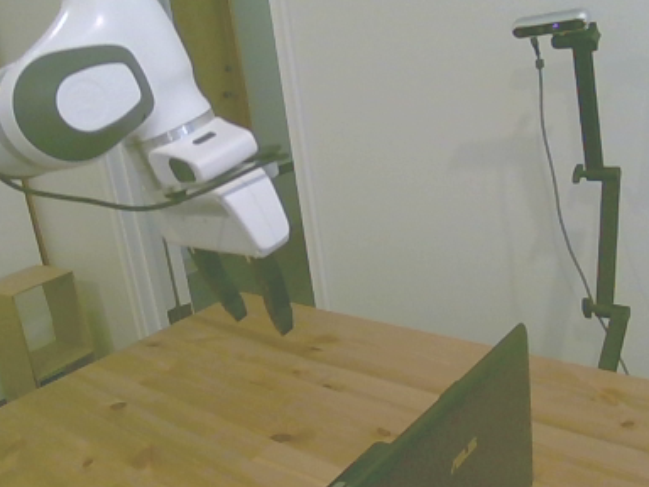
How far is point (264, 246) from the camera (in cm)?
57.8
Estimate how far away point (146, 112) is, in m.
0.547
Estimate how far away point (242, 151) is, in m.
0.573
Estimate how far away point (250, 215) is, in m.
0.568
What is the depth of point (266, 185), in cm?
58.0
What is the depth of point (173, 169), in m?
0.581
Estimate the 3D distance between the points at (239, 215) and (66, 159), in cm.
14.2
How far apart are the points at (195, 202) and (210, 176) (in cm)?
8.0
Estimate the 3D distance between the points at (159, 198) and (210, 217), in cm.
9.6
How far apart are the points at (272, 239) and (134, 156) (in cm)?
14.9
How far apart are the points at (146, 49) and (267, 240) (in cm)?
19.1
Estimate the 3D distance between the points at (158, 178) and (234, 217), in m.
0.080
